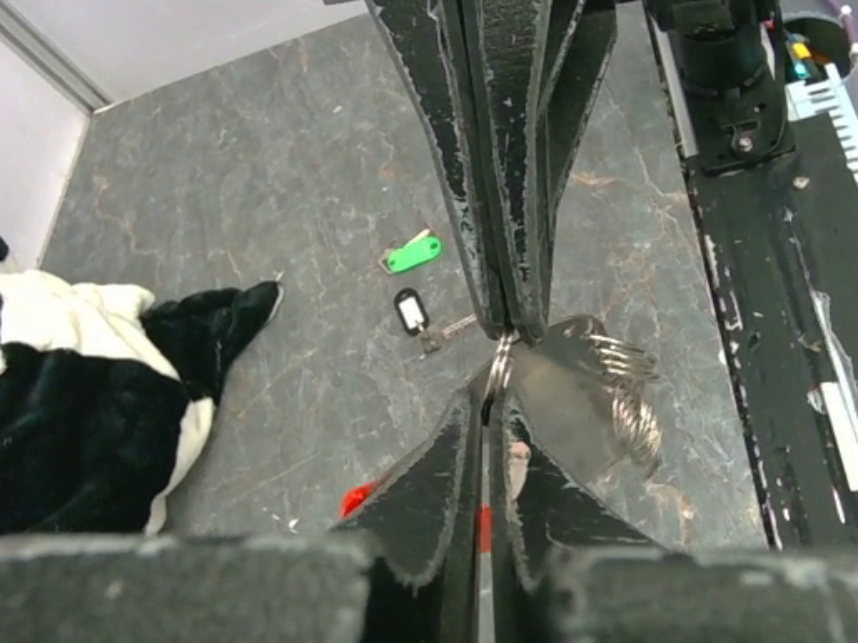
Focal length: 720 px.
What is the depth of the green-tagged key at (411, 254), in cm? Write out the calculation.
Real span ≈ 5.2 cm
Edge pixels: (385, 266), (440, 242)
Span in pixels = √((440 - 385)² + (266 - 242)²) = 60 px
Distance from the camera = focal length × real span / span in pixels = 720 × 5.2 / 60 = 62.4 cm
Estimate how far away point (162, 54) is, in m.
0.922
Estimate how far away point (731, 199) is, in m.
0.543
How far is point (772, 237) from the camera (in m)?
0.516
